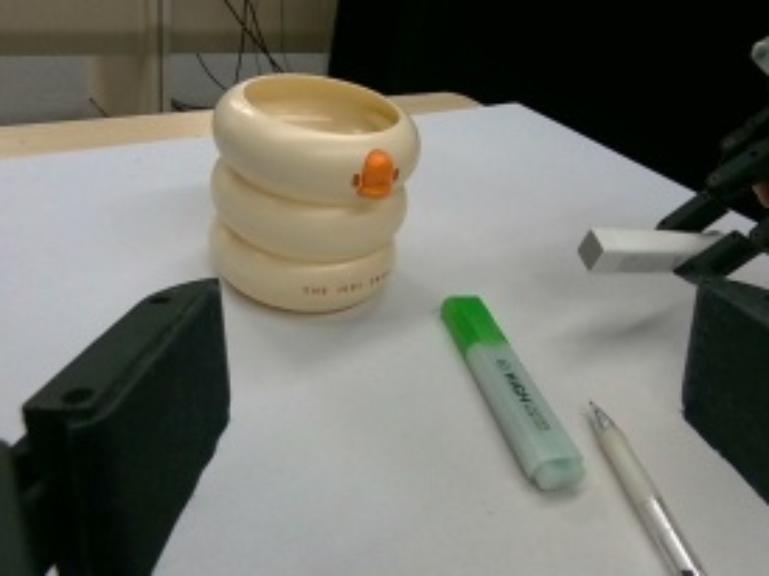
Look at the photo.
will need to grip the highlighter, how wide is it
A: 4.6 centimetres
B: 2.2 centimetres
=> B: 2.2 centimetres
